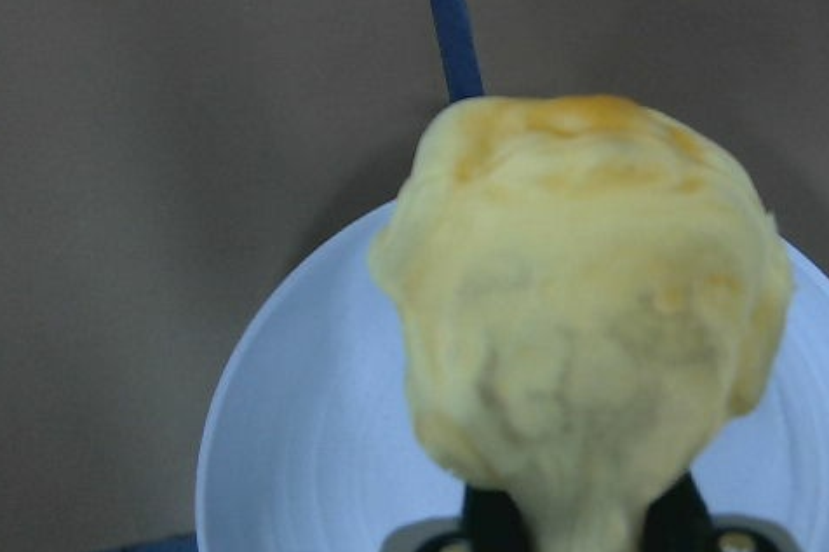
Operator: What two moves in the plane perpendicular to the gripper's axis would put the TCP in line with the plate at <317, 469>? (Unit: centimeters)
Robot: left 7.0 centimeters and down 3.5 centimeters
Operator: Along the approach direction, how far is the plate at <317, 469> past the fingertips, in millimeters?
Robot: 78 millimeters
